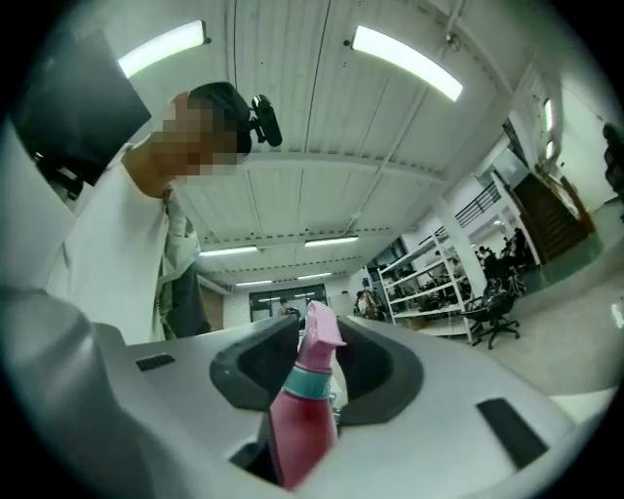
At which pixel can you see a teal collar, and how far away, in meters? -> x=314, y=382, 0.08 m
